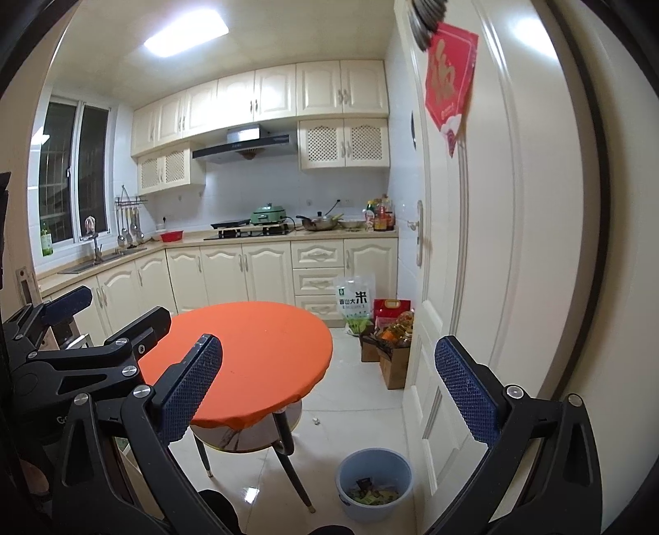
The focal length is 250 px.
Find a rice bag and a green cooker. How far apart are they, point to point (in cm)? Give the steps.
Rice bag: at (354, 303), depth: about 192.1 cm
Green cooker: at (270, 215), depth: about 204.7 cm
Gap in the image plane: about 98.1 cm
Depth gap = 204.7 - 192.1 = 12.6 cm
Total distance = sqrt(gap in the image plane^2 + depth gap^2) = sqrt(98.1^2 + 12.6^2) = 98.9 cm
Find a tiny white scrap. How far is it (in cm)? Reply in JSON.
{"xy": [316, 421], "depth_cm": 114.0}
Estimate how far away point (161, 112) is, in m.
1.83
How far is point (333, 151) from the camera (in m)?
1.98
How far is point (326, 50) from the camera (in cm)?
151.8
